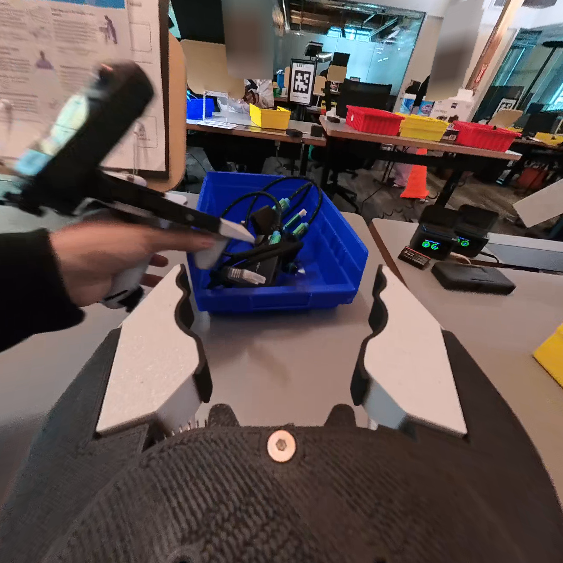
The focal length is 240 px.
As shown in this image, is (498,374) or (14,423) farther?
(498,374)

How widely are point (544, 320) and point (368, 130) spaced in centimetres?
149.5

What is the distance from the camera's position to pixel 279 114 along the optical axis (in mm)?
1520

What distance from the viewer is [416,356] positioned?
7.4cm

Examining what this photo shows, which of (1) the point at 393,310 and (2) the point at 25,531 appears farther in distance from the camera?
(1) the point at 393,310

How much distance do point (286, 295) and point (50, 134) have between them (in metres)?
0.239

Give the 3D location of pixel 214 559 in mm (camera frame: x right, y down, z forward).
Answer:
(-10, 43, 37)

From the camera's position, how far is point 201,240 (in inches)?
9.30

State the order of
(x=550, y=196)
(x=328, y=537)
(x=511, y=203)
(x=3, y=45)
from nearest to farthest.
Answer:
1. (x=328, y=537)
2. (x=3, y=45)
3. (x=550, y=196)
4. (x=511, y=203)

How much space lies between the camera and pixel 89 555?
3.7 centimetres

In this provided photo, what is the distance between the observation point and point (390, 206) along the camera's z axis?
271.4 centimetres

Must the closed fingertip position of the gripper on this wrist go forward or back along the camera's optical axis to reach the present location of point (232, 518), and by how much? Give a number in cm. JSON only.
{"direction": "back", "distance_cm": 11.2}

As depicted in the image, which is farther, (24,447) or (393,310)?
(24,447)

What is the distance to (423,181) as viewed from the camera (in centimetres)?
286.1

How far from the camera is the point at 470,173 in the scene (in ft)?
13.883

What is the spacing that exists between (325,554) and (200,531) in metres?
0.021

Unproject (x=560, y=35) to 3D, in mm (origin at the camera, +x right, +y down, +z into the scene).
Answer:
(5072, -4480, 4299)

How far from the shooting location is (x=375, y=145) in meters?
1.564

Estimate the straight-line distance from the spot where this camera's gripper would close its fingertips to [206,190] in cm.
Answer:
31.5

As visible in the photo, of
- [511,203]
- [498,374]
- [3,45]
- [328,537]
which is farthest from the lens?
[511,203]

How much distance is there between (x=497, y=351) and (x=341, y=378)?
24.3cm

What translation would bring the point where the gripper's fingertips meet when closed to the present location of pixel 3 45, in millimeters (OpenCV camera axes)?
(-405, -330, 191)

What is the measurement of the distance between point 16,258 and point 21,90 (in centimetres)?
40.3

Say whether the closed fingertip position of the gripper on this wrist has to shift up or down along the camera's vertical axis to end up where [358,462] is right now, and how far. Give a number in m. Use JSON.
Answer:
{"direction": "down", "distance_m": 0.051}

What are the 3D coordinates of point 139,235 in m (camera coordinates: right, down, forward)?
(-0.119, -0.038, 0.197)

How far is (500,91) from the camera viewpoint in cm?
459.1

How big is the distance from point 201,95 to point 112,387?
200.3cm
